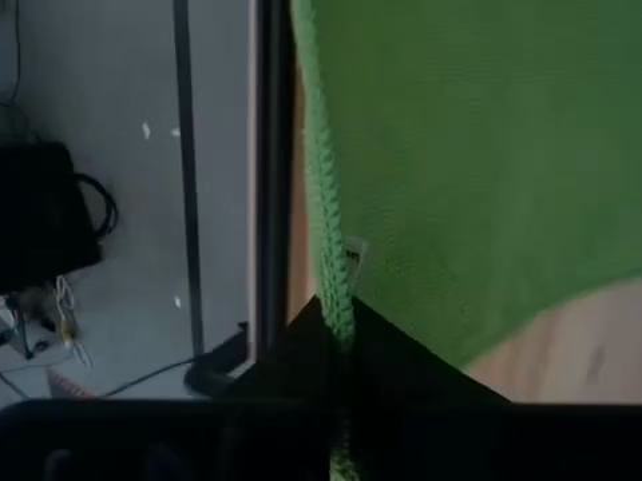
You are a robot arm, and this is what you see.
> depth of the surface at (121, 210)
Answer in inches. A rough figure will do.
It's roughly 73 inches from the lens.
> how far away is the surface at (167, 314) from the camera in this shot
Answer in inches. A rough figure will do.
Close to 74 inches.
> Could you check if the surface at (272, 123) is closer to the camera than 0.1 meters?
nope
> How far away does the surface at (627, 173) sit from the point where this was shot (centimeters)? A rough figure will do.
Roughly 20 centimeters from the viewpoint.
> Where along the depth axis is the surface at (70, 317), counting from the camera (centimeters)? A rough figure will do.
Close to 234 centimeters.
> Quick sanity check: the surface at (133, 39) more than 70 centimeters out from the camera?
yep
